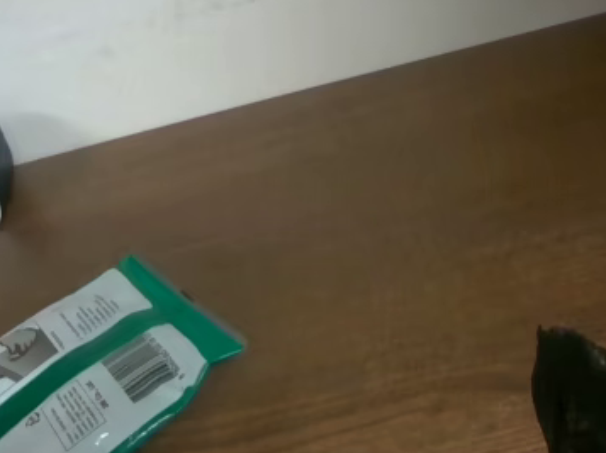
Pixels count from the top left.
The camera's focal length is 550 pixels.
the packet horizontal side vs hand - Left
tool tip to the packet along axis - 16.3 cm
